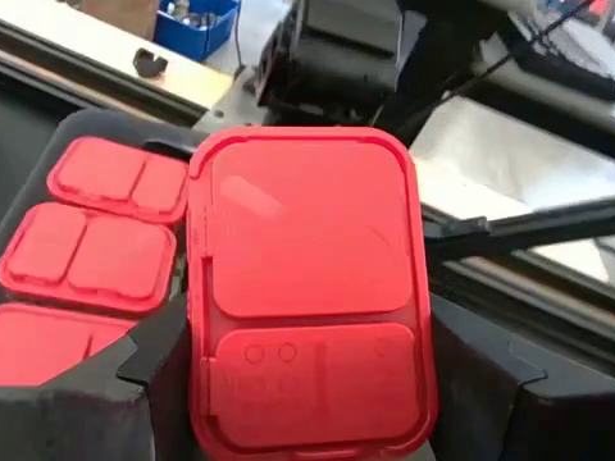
Estimate the straight-line distance from the gripper tips to the pink cube box seen at column 299, row 288.
0.033 m.
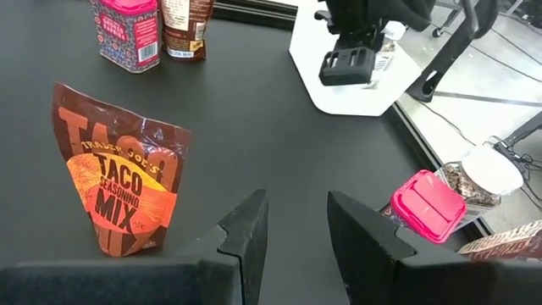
Estimate the straight-line distance from the gripper tips to the taco seasoning sachet seen at column 119, row 181.
0.126 m.
